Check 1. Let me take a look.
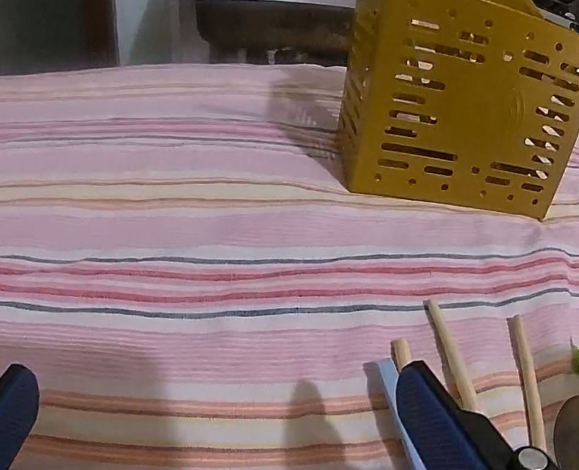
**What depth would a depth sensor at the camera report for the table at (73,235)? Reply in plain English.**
Around 7.9 inches.

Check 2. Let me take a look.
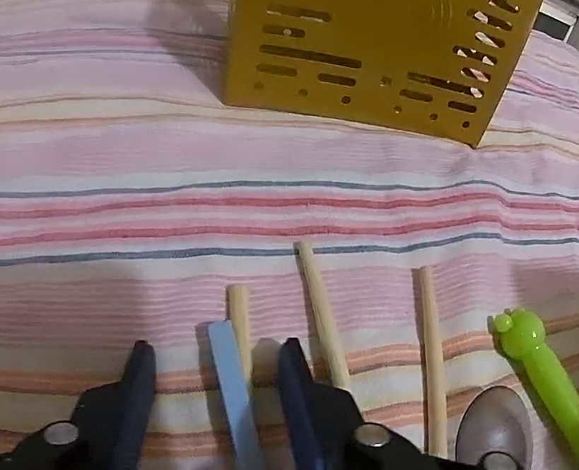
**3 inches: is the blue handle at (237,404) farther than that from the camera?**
Yep

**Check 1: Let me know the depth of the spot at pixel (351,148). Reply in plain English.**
About 10.6 inches.

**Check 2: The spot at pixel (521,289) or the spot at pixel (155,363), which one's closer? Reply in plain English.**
The spot at pixel (155,363) is in front.

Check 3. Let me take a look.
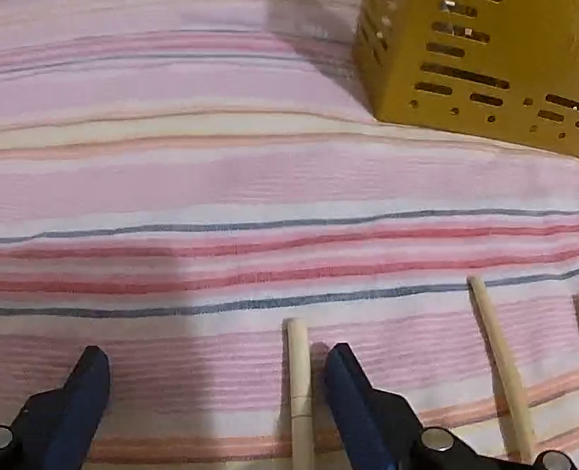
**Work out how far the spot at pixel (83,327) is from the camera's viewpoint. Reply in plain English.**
Maybe 4.7 inches.

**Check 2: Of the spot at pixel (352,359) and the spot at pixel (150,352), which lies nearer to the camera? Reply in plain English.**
The spot at pixel (150,352) is closer.

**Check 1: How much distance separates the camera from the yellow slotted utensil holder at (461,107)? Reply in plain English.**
Approximately 9.1 inches.

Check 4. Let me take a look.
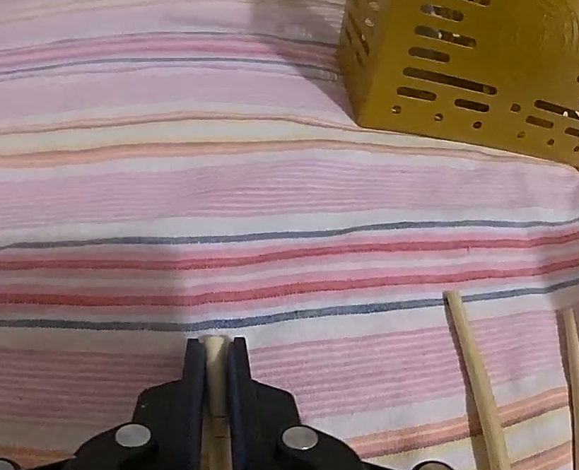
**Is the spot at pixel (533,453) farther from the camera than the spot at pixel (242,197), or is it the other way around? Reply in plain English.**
Looks like the spot at pixel (242,197).

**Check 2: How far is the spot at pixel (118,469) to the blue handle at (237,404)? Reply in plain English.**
They're about 1.9 inches apart.

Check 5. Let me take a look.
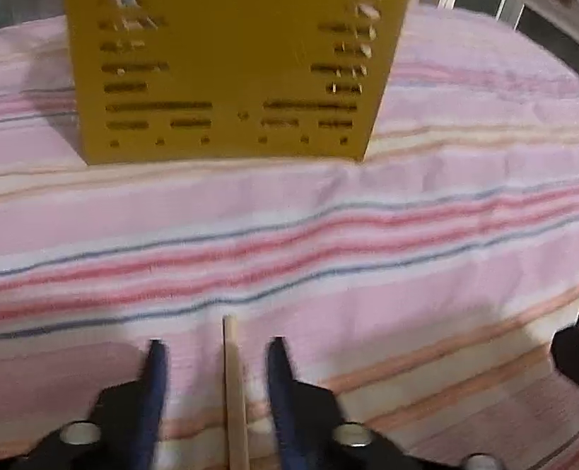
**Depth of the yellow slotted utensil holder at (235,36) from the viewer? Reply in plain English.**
6.9 inches, roughly.

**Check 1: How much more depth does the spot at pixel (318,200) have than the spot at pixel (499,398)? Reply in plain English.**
The gap is 3.4 inches.

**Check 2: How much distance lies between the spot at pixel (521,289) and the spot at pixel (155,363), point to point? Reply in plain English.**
It comes to 5.9 inches.

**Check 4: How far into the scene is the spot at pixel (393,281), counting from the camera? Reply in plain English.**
Somewhere near 5.8 inches.

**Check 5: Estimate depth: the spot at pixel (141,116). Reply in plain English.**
Estimated at 7.6 inches.

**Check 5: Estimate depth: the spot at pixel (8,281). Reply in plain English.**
The camera is 5.8 inches from the spot at pixel (8,281).

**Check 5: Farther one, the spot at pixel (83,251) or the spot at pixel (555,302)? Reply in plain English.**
The spot at pixel (555,302) is further.

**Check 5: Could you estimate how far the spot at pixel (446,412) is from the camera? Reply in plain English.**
5.9 inches, roughly.

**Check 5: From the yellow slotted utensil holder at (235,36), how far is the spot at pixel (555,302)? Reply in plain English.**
Close to 8.0 inches.

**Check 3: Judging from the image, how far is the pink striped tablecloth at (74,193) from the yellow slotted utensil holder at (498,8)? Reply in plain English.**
About 7.6 inches.

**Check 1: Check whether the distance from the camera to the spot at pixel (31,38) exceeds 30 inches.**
Yep

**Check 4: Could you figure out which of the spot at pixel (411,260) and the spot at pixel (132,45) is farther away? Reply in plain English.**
The spot at pixel (132,45), it's more distant.

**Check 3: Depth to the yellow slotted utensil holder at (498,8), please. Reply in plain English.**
The camera is 6.2 inches from the yellow slotted utensil holder at (498,8).

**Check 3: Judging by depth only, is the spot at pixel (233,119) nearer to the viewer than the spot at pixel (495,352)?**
Nope

